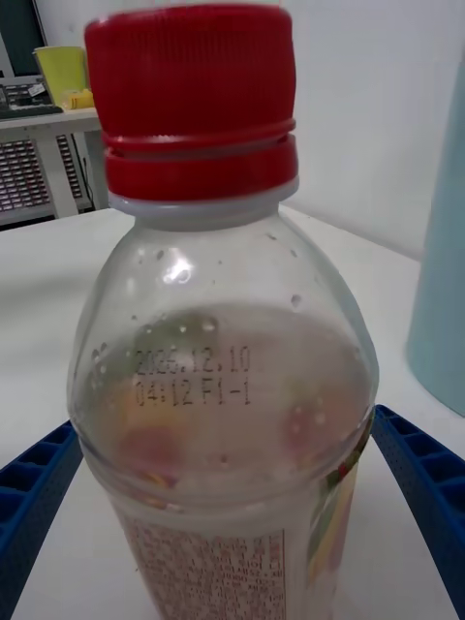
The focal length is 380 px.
In this image, is pixel [365, 128] over 20 centimeters away from the camera? Answer yes or no.
yes

I'd like to know the distance between pixel [52, 570] and pixel [54, 160].
approximately 144.6 centimeters

How far off is pixel [392, 293] from whoever took this picture?
approximately 38.1 centimeters

Could you estimate how far pixel [45, 60] is from the camera?
approximately 160.3 centimeters

